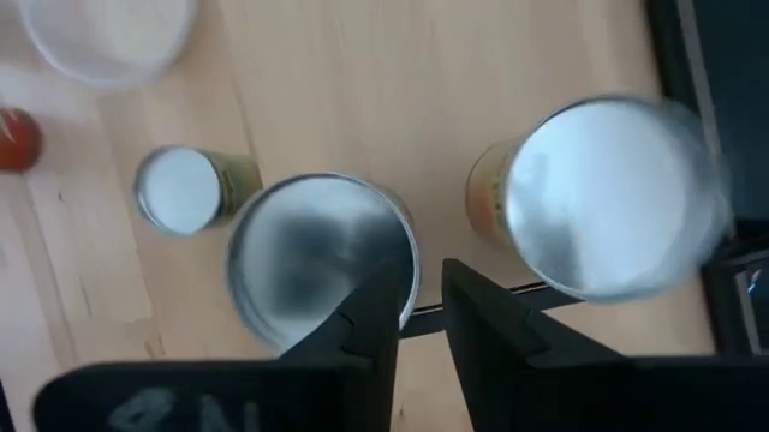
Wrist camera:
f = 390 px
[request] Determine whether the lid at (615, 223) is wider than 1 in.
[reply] yes
